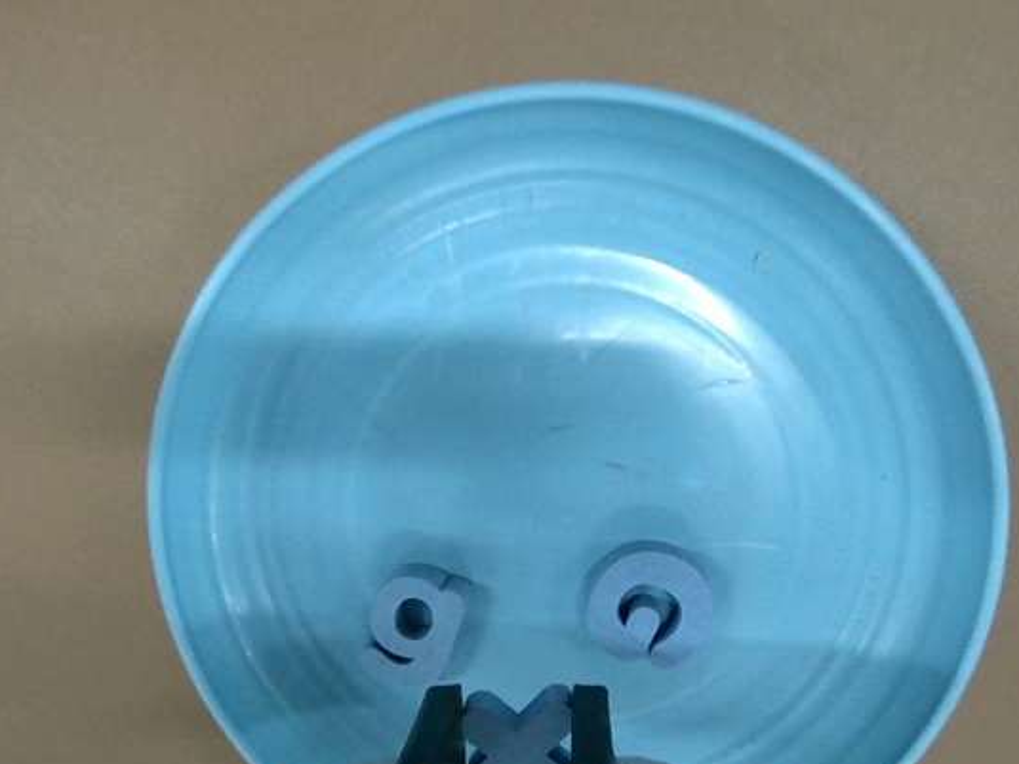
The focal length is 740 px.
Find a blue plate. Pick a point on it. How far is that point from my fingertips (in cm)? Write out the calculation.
Where the fingertips would meet: pixel (516, 728), depth ≈ 16.4 cm
Blue plate: pixel (579, 248), depth ≈ 17.5 cm
Ahead = object depth − fingertip depth = 17.5 − 16.4 = 1.1 cm
Right of the fingertips ≈ 1.4 cm
Down from the fingertips ≈ -11.0 cm
Straight-line distance = √(ahead² + right² + down²) = √(1.1² + 1.4² + (-11.0)²) = 11.1 cm
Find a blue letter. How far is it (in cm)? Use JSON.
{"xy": [513, 743], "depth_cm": 15.3}
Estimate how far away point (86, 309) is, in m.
0.189
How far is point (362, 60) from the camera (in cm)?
17.4
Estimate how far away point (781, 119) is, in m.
0.171
